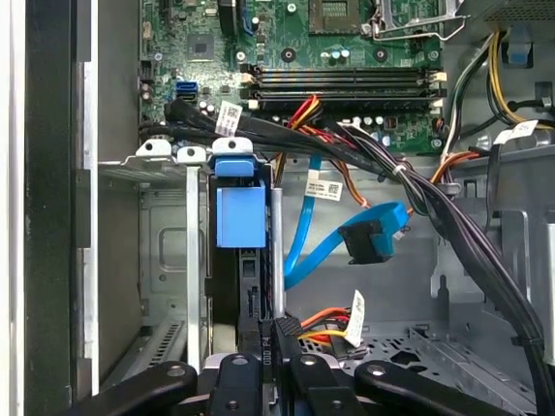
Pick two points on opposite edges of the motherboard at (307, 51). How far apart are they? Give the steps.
Physical size ~ 24.3 cm
Edges: (140, 51), (440, 51)
Size in the image = 440 - 140 = 300 px
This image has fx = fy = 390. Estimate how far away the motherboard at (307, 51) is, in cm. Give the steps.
Distance = focal length * physical size / size in the image = 390 * 24.3 / 300 = 31.6 cm
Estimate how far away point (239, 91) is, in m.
0.299
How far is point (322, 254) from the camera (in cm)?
21.9
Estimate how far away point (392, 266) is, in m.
0.322
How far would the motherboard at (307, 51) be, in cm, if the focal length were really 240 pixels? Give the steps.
Distance = focal length * physical size / size in the image = 240 * 24.3 / 300 = 19.4 cm
